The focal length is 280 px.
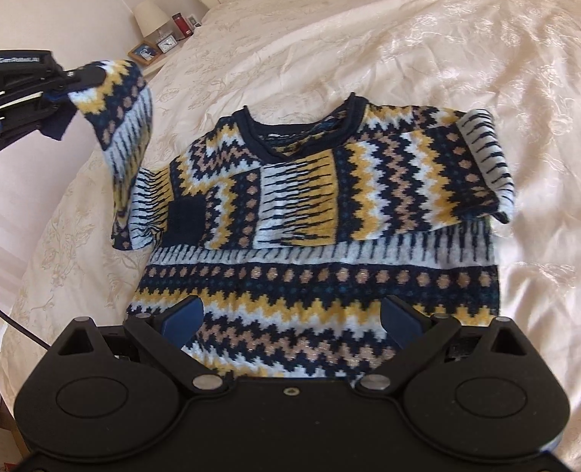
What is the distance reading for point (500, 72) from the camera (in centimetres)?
27.8

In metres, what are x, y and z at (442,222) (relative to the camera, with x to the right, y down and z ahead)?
(0.124, -0.011, 0.210)

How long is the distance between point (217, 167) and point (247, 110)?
0.310 ft

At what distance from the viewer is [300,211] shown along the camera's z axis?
0.288 meters

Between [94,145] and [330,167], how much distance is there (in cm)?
150.4

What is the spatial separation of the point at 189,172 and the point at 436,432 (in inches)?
16.38

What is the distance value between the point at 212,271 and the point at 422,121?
28.7 centimetres

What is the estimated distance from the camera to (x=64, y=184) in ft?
3.565

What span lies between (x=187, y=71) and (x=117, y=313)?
69.2cm

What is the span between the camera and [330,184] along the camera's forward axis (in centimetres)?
29.0

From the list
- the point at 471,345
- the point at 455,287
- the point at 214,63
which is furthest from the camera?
the point at 214,63

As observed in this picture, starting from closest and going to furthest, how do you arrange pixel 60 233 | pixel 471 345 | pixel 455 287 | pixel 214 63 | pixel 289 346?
pixel 471 345 → pixel 455 287 → pixel 289 346 → pixel 60 233 → pixel 214 63

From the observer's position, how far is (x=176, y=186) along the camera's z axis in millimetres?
390

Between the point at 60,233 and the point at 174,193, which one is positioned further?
the point at 60,233

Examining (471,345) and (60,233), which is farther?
(60,233)

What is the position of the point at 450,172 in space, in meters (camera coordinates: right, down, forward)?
(0.153, -0.062, 0.239)

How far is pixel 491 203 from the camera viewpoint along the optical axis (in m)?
0.183

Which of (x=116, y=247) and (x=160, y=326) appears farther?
(x=116, y=247)

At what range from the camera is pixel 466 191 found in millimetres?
216

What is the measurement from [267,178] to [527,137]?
0.307m

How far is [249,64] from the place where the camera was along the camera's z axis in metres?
0.536

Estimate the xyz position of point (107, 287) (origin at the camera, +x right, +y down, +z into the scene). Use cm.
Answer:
(-27.6, 7.8, 36.0)

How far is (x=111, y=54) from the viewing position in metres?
1.193
